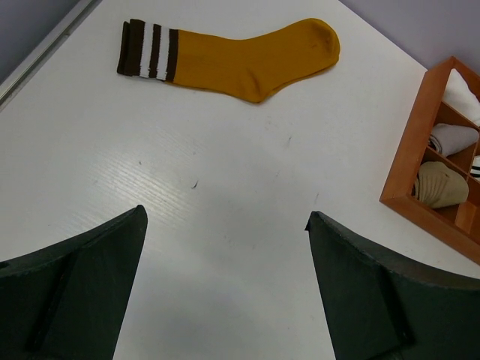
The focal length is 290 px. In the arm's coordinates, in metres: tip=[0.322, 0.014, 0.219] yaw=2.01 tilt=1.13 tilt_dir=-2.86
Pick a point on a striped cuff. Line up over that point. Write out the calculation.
Striped cuff: pixel (148, 52)
Spot straight below the gripper: (180, 234)
Error right in the picture ≈ -0.052 m
Error up in the picture ≈ 0.219 m
Picture right, in the arm's axes = (cos(yaw), sin(yaw)) = (cos(2.01), sin(2.01)) = (-0.425, 0.905)
Picture up, in the arm's axes = (-sin(yaw), cos(yaw)) = (-0.905, -0.425)
Move = error right * picture right + error up * picture up = -0.052 * (-0.425, 0.905) + 0.219 * (-0.905, -0.425) = (-0.176, -0.140) m
Goal = tip + move = (0.322, 0.014) + (-0.176, -0.140) = (0.146, -0.126) m
Distance to move = sqrt((-0.176)^2 + (-0.140)^2) = 0.225 m
Already lined up (within 0.02 m)? 0.225 >= 0.02, so no
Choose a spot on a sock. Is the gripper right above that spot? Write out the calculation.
Sock: pixel (249, 69)
Spot straight below the gripper: (180, 234)
Error right in the picture ≈ 0.079 m
Error up in the picture ≈ 0.222 m
Picture right, in the arm's axes = (cos(yaw), sin(yaw)) = (cos(2.01), sin(2.01)) = (-0.425, 0.905)
Picture up, in the arm's axes = (-sin(yaw), cos(yaw)) = (-0.905, -0.425)
Move = error right * picture right + error up * picture up = 0.079 * (-0.425, 0.905) + 0.222 * (-0.905, -0.425) = (-0.234, -0.023) m
Goal = tip + move = (0.322, 0.014) + (-0.234, -0.023) = (0.088, -0.009) m
Distance to move = sqrt((-0.234)^2 + (-0.023)^2) = 0.235 m
Lined up (within 0.02 m)? 0.235 >= 0.02, so no
